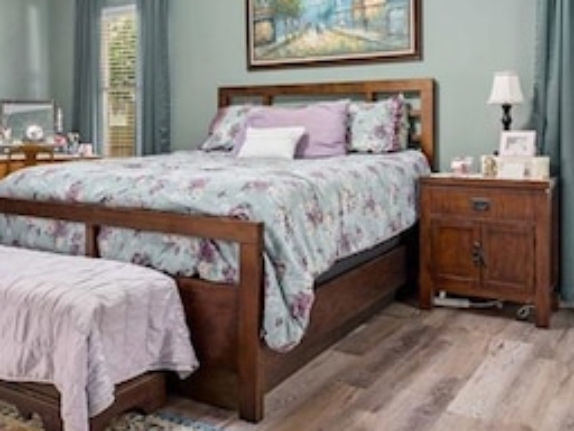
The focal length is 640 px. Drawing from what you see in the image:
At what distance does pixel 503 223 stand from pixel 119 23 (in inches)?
152

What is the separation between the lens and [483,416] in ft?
8.19

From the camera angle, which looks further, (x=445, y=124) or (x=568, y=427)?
(x=445, y=124)

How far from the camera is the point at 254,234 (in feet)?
7.61

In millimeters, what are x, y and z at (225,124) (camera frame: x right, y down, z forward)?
(-470, -682, 4624)

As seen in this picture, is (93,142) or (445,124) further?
(93,142)

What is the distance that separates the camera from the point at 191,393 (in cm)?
254

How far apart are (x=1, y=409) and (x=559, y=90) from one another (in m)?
3.28

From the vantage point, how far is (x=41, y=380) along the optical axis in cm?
214

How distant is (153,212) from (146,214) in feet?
0.10

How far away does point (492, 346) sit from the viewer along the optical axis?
325 cm

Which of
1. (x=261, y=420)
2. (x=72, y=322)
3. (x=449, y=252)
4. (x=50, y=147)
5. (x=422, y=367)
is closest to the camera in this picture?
(x=72, y=322)

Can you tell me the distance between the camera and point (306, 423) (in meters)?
2.40

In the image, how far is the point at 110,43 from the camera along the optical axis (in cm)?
573

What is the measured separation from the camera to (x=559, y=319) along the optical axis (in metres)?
3.70

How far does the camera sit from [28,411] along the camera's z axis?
2238 millimetres

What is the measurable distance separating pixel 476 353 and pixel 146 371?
1596 mm

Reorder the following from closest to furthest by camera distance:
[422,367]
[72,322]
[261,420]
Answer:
[72,322] → [261,420] → [422,367]

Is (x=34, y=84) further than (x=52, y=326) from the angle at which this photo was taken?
Yes

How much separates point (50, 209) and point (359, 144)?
207 centimetres

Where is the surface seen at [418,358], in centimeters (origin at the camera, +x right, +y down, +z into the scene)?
(58, 63, 307)

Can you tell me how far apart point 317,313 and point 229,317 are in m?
0.56

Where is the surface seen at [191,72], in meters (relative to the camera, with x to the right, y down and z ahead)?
(-0.83, -1.23, 5.30)
